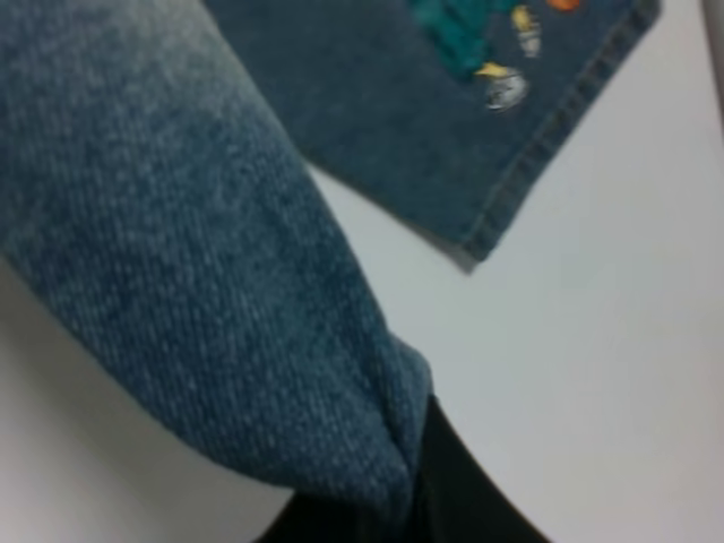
Relative to the camera, the surface at [483, 274] sits at a depth of 360 mm.
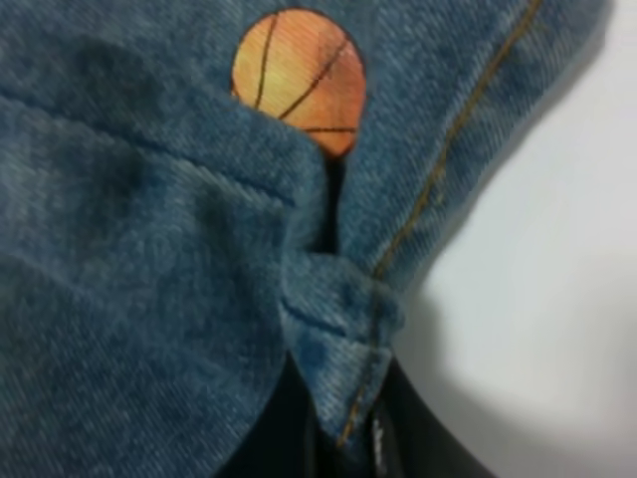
Relative to the camera, the surface at [103, 378] sits at a depth of 121 mm.
